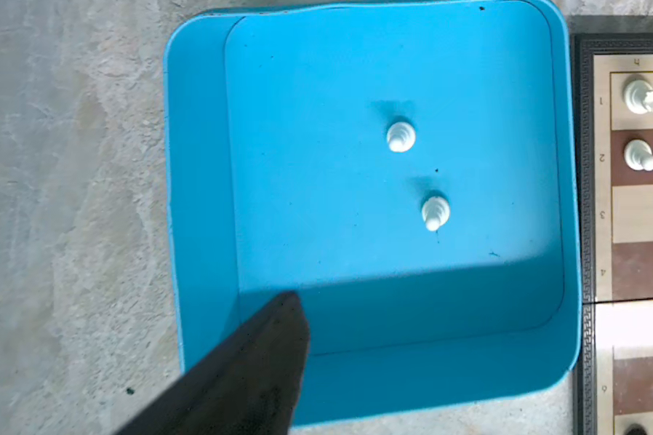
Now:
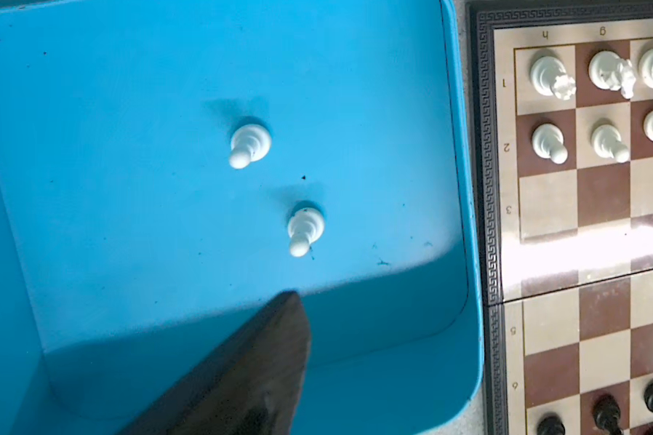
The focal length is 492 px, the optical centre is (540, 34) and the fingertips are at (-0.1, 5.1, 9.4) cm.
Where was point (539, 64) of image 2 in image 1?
[632, 86]
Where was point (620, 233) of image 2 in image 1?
out of view
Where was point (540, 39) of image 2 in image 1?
[632, 65]
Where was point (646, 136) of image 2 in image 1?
out of view
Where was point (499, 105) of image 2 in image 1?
[597, 119]
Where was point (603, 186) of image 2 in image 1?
out of view
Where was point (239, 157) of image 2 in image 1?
[392, 147]
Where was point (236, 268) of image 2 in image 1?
[380, 241]
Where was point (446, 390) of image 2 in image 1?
[543, 363]
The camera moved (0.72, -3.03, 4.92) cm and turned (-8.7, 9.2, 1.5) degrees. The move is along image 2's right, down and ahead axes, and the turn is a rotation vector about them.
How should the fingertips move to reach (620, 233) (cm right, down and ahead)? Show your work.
In image 1: out of view, so can't triangulate
Estimated depth: about 27.0 cm
Right of the camera: about 4.4 cm
Down from the camera: about 10.2 cm
From the fingertips = (right, down, depth) - fingertips = (4.4, 10.2, 27.0) - (-0.1, 5.1, 9.4) = (4.5, 5.1, 17.6) cm
Between the fingers? no
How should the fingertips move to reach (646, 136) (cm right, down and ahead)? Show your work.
In image 1: out of view, so can't triangulate
Estimated depth: about 26.7 cm
Right of the camera: about 5.8 cm
Down from the camera: about 5.2 cm
From the fingertips = (right, down, depth) - fingertips = (5.8, 5.2, 26.7) - (-0.1, 5.1, 9.4) = (5.9, 0.1, 17.3) cm
Between the fingers? no
